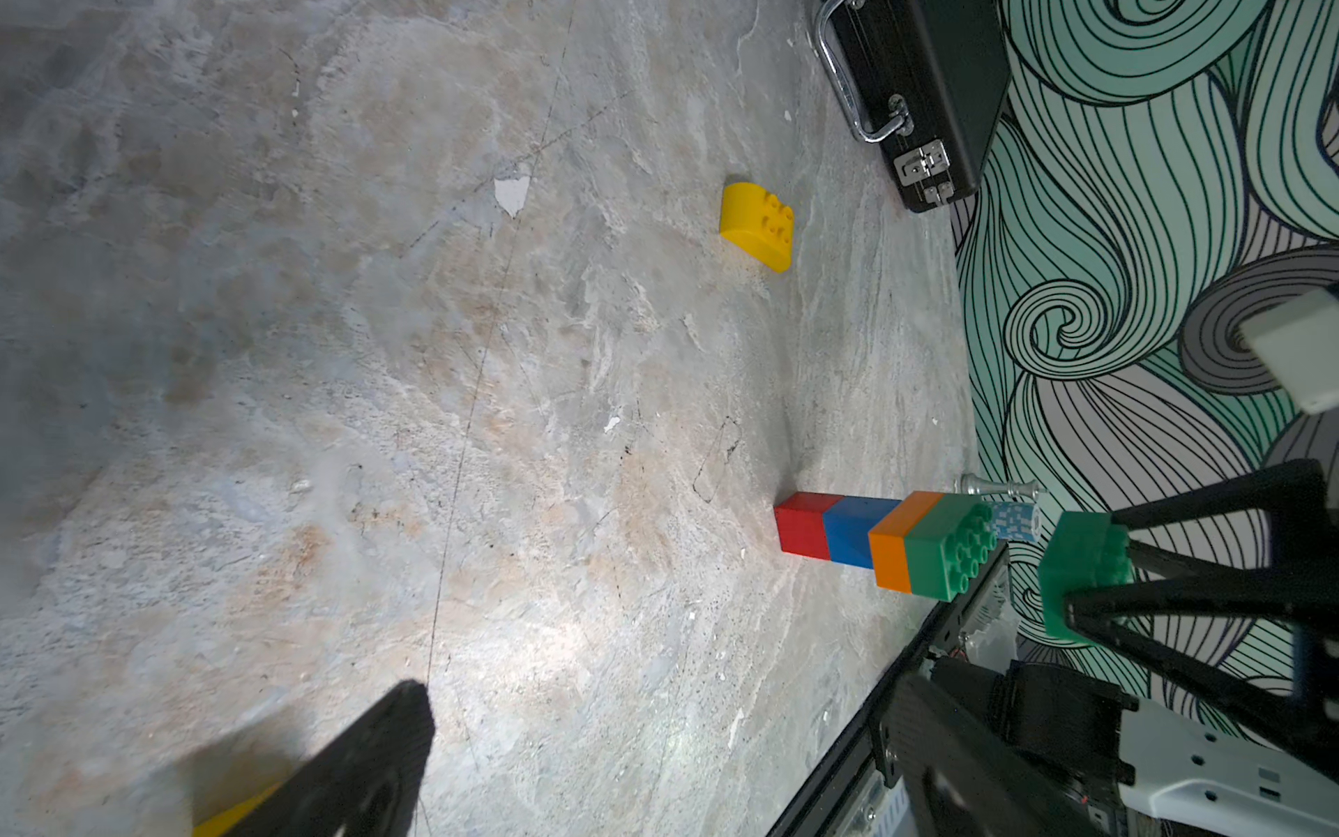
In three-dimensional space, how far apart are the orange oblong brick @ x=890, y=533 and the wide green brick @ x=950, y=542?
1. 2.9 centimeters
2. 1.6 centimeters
1
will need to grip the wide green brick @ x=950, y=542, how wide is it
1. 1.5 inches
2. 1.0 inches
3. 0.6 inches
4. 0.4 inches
1
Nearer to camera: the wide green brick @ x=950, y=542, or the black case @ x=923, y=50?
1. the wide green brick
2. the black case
1
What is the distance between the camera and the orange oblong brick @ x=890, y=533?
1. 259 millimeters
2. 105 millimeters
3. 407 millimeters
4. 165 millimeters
1
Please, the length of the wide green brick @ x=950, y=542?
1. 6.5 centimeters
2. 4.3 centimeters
1
